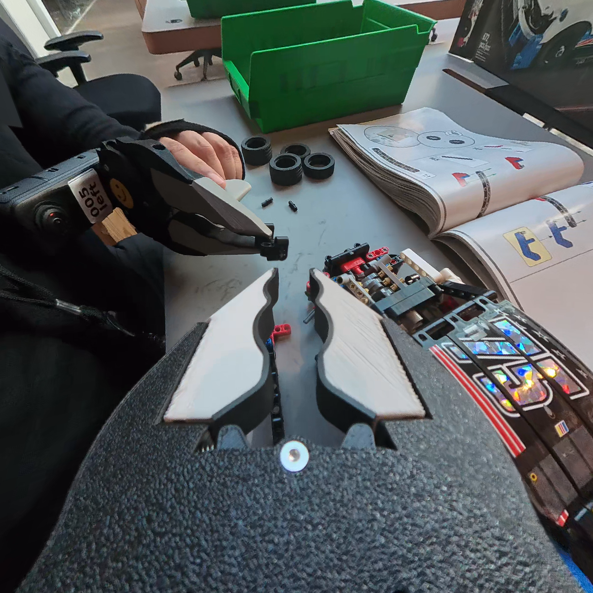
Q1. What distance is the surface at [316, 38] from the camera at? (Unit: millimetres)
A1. About 481 millimetres.

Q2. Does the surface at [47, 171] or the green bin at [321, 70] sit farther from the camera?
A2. The green bin at [321, 70].

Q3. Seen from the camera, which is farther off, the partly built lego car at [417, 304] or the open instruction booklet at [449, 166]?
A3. The open instruction booklet.

